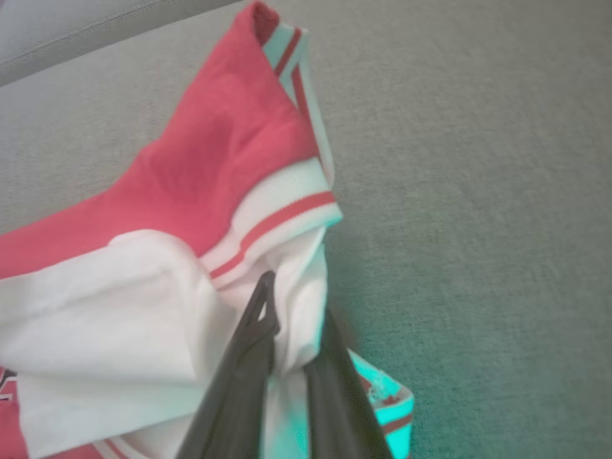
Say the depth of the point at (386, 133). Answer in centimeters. 18.3
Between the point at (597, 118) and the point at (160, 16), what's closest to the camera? point at (597, 118)
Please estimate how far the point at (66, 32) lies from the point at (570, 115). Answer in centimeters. 60.0
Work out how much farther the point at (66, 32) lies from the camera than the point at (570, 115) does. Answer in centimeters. 26.6
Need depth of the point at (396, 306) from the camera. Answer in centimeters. 13.8
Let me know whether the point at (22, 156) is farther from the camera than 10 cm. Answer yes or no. yes
